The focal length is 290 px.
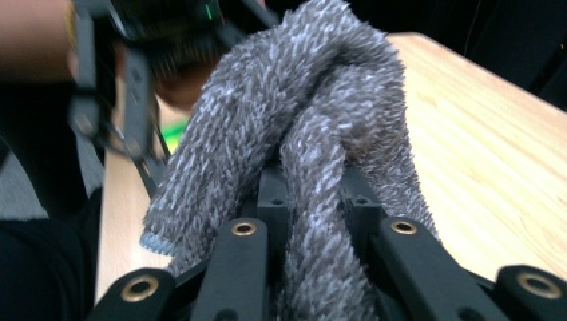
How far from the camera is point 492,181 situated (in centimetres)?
30.0

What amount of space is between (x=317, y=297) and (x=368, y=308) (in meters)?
0.012

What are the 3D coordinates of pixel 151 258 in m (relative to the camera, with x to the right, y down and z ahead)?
(-0.096, 0.072, 0.212)

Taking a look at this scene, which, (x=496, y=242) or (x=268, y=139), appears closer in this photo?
(x=268, y=139)

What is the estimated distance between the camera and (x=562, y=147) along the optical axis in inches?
13.83

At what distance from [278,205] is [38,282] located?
27.3 cm

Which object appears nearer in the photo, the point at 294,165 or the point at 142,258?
the point at 294,165

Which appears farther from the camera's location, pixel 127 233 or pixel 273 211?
pixel 127 233

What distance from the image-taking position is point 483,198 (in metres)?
0.281

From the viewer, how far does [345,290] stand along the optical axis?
66 millimetres

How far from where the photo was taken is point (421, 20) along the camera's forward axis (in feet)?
4.128

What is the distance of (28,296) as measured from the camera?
0.733 ft

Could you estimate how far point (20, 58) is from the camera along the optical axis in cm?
25.0

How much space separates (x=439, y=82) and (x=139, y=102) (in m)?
0.458

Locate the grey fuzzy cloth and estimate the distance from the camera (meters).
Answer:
(314, 114), 0.092 meters

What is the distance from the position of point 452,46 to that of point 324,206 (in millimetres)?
1483

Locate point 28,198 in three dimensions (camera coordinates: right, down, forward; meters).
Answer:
(-0.869, 0.128, 0.987)

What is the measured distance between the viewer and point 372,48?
94 millimetres
